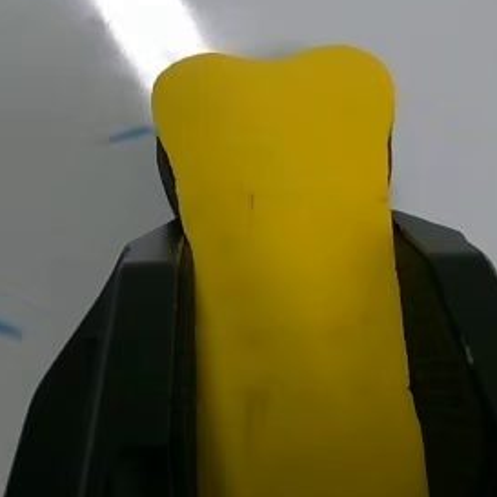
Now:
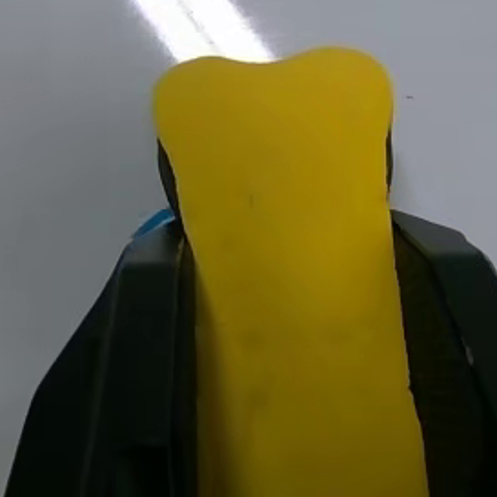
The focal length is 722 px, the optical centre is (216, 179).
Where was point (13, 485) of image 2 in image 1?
on the gripper
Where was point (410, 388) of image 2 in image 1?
on the gripper
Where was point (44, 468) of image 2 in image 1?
on the gripper
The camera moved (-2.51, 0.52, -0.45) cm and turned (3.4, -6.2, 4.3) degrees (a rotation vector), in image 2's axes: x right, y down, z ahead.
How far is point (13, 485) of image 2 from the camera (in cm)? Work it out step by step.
In image 1: it moves with the camera, so can't triangulate
Estimated depth ≈ 6.2 cm
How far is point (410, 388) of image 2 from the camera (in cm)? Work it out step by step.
In image 1: it moves with the camera, so can't triangulate
Estimated depth ≈ 8.2 cm
